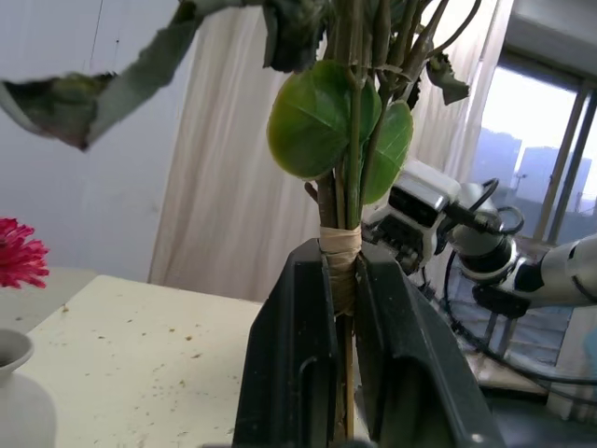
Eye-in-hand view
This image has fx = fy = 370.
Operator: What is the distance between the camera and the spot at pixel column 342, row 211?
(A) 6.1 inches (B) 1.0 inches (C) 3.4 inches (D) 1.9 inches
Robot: (C)
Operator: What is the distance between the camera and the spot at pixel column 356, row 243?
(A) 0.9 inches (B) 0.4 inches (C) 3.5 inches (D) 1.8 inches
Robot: (C)
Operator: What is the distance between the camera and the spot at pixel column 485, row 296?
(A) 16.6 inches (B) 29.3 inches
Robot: (A)
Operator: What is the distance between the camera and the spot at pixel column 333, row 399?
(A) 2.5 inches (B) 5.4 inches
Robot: (A)
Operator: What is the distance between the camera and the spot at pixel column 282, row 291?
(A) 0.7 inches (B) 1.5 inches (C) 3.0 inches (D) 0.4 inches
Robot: (C)
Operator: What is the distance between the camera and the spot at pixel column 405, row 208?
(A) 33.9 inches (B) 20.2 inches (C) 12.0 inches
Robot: (C)
